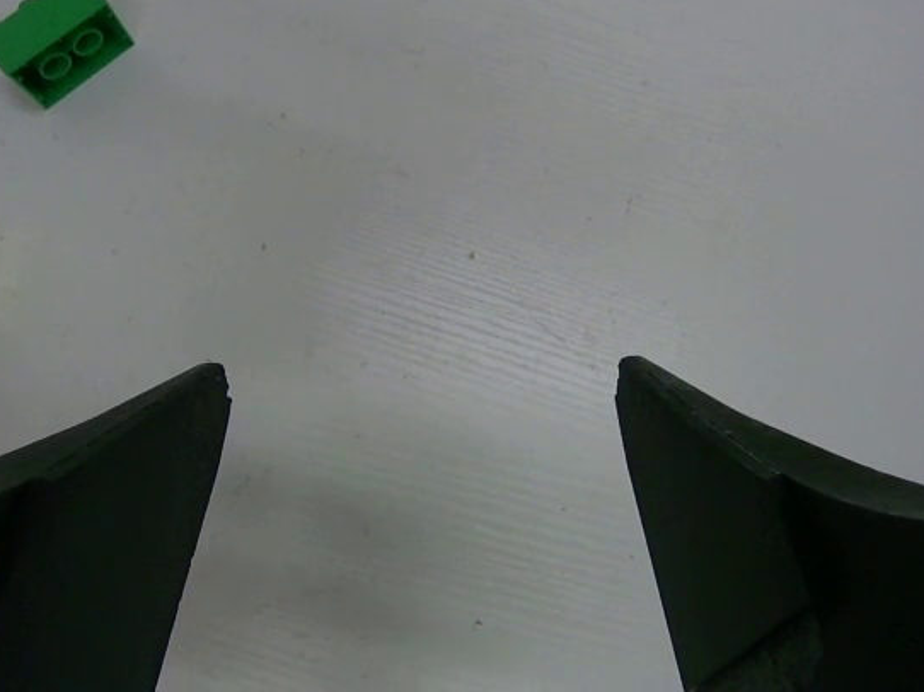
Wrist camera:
The gripper's maximum opening is 2 centimetres. Is the green lego at (60, 34) too wide to go between the fingers?
A. Yes B. No
Answer:
A.
left or right: which way must the green lego at (60, 34) shift to be centred horizontally in the frame?
A. left B. right
Answer:
B.
